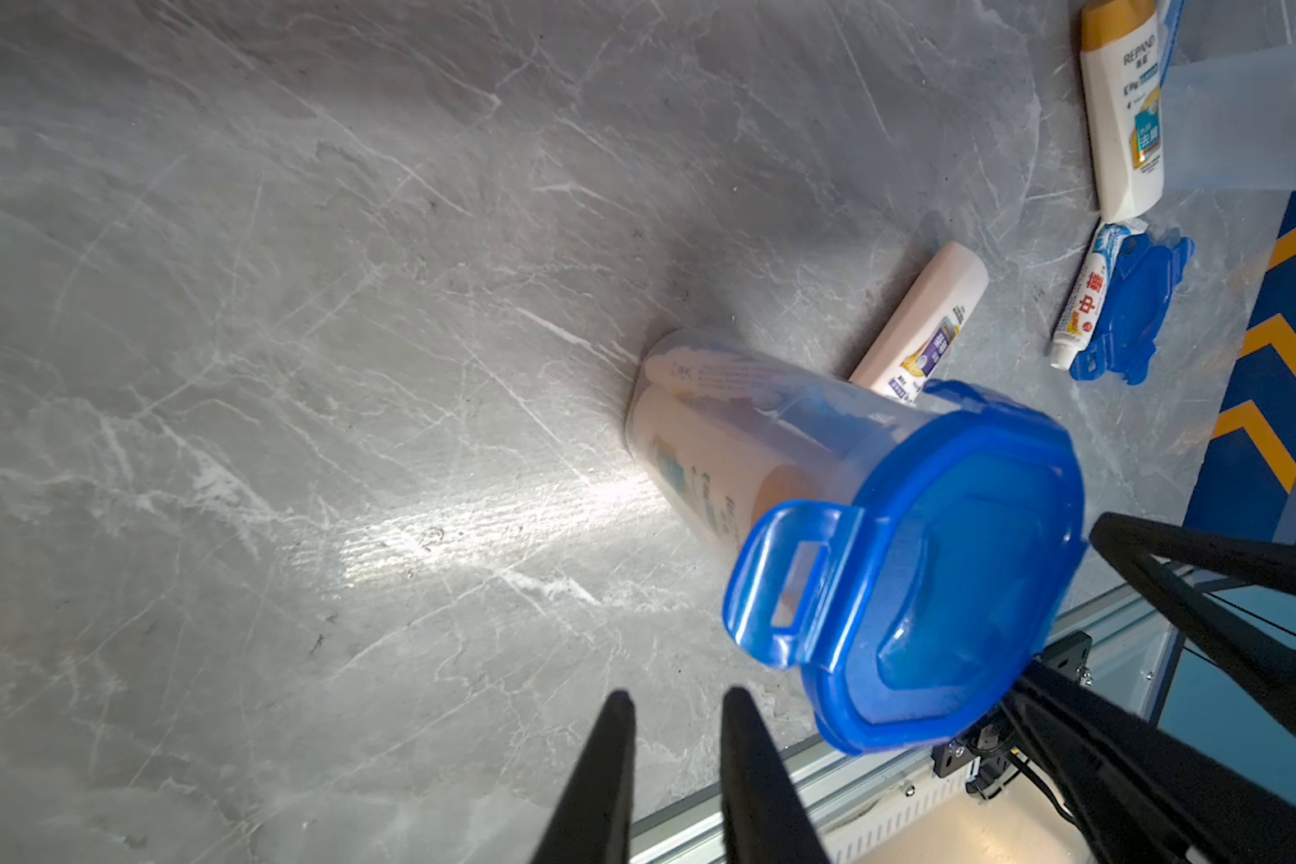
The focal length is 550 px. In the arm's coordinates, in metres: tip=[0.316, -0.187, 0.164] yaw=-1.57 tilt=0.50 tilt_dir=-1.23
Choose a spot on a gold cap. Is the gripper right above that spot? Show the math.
Gold cap: at (1119, 11)
Going straight down, the gripper lands at: (509, 434)
Offset right in the image ≈ 0.324 m
Offset up in the image ≈ 0.173 m
Image right, in the arm's axes = (cos(yaw), sin(yaw)) = (cos(-1.57), sin(-1.57)) = (0.001, -1.000)
Image up, in the arm's axes = (-sin(yaw), cos(yaw)) = (1.000, 0.001)
Move = offset right × image right + offset up × image up = 0.324 × (0.001, -1.000) + 0.173 × (1.000, 0.001) = (0.173, -0.324) m
New position = tip + move = (0.316, -0.187) + (0.173, -0.324) = (0.489, -0.511) m
Distance to move = √(0.173² + (-0.324)²) = 0.367 m
Lined up (within 0.02 m)? 0.367 ≥ 0.02, so no
